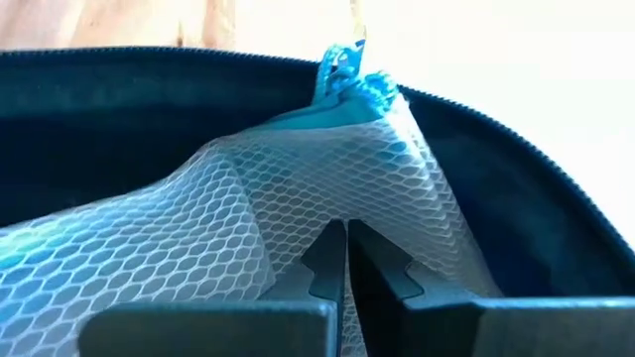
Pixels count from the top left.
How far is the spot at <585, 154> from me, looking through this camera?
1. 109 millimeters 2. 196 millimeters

2. 196 millimeters

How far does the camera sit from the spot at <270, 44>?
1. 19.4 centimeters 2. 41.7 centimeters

1. 19.4 centimeters

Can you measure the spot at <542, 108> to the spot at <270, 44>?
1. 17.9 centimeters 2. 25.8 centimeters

1. 17.9 centimeters

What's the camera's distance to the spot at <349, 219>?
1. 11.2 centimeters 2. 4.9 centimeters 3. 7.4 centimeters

1. 11.2 centimeters

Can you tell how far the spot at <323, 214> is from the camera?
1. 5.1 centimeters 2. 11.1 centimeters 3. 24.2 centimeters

2. 11.1 centimeters

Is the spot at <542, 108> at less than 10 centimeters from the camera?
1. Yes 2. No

2. No

